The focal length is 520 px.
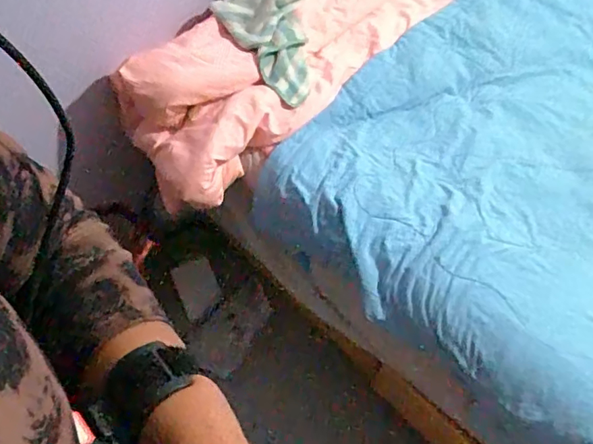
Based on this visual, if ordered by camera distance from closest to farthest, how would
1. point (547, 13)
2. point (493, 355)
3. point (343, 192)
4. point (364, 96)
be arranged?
1. point (493, 355)
2. point (343, 192)
3. point (364, 96)
4. point (547, 13)

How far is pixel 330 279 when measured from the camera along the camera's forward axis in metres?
1.13

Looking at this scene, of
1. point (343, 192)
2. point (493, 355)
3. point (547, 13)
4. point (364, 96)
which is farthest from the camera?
point (547, 13)

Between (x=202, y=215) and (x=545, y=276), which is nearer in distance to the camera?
(x=545, y=276)

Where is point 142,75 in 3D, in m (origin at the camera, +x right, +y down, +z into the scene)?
(-0.302, -0.287, 0.962)

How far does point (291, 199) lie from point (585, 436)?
593mm

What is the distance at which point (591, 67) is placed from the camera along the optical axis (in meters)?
1.30

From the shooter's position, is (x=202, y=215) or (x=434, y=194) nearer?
(x=434, y=194)

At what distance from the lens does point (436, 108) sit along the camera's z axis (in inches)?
46.03

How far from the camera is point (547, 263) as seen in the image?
0.98 metres

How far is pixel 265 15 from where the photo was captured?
105.5cm

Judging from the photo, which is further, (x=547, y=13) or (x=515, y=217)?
(x=547, y=13)

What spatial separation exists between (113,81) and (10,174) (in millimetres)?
812

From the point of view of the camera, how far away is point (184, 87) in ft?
3.17

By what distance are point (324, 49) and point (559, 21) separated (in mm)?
630

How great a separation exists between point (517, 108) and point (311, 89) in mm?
485

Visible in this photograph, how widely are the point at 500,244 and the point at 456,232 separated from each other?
0.08m

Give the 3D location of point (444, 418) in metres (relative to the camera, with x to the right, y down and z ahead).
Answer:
(0.280, 0.374, 1.081)

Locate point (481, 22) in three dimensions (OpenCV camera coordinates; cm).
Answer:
(45.2, -49.6, 128.5)

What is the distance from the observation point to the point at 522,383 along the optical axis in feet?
2.85

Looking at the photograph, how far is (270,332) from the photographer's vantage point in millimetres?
1253

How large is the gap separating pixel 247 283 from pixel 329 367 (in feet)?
0.86

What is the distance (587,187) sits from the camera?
1072mm
